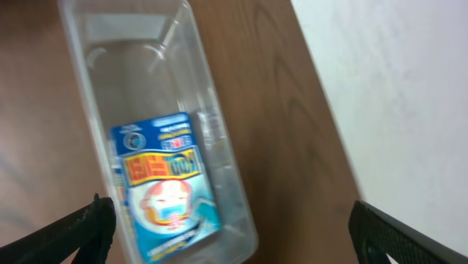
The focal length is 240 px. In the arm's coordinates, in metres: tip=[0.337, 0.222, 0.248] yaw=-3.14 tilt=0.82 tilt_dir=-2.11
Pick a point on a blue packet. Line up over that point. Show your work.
Blue packet: pixel (166, 195)
Going straight down, the gripper lands at: (143, 199)
Offset right in the image ≈ 0.027 m
Offset up in the image ≈ 0.005 m
Image right, in the arm's axes = (cos(yaw), sin(yaw)) = (cos(-3.14), sin(-3.14)) = (-1.000, -0.002)
Image up, in the arm's axes = (-sin(yaw), cos(yaw)) = (0.002, -1.000)
Move = offset right × image right + offset up × image up = 0.027 × (-1.000, -0.002) + 0.005 × (0.002, -1.000) = (-0.027, -0.005) m
Target = tip + move = (0.337, 0.222) + (-0.027, -0.005) = (0.310, 0.217) m
Distance to move = √((-0.027)² + (-0.005)²) = 0.027 m
Lined up before the move (within 0.02 m)? 0.027 ≥ 0.02, so no
